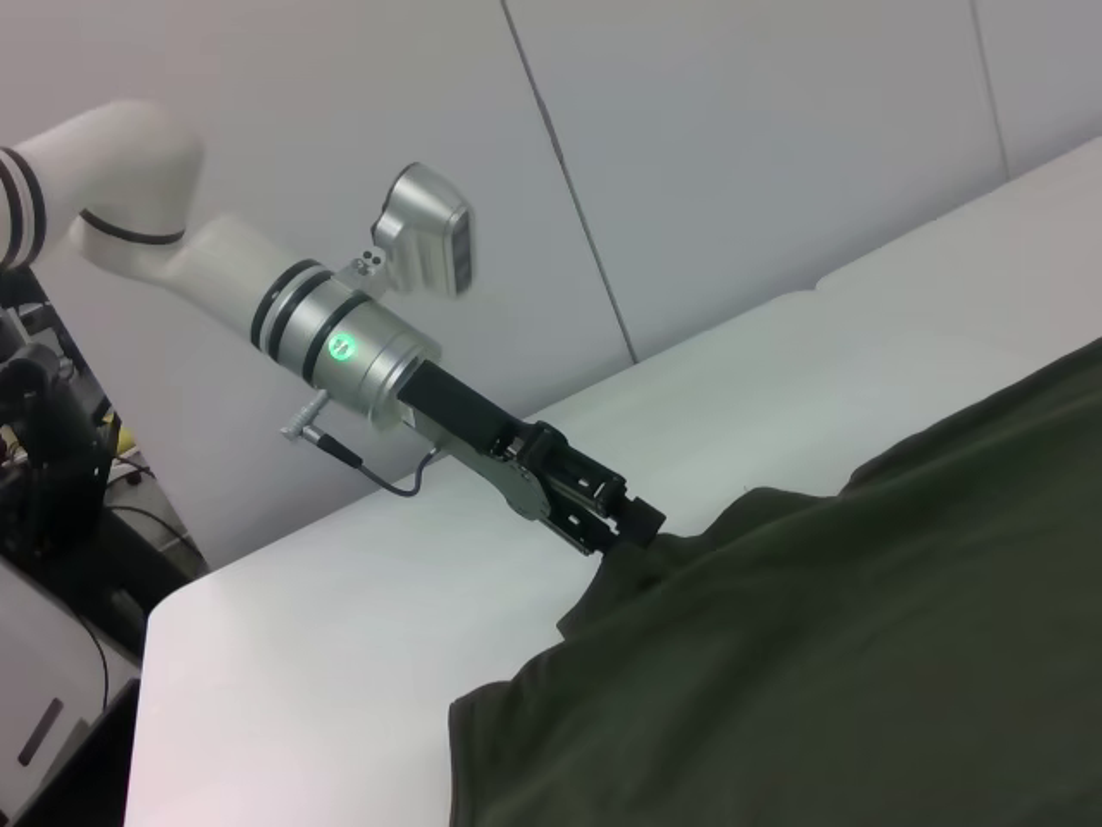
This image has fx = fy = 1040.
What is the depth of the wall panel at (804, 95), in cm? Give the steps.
Physical size ≈ 37.6 cm
Edge pixels: (574, 180), (978, 32)
Apparent size = √((978 − 574)² + (180 − 32)²) = 430 px
Distance = focal length × physical size / apparent size = 1040 × 37.6 / 430 = 90.9 cm
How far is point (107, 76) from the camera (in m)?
0.720
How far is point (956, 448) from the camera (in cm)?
57.5
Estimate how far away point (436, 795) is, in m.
0.485
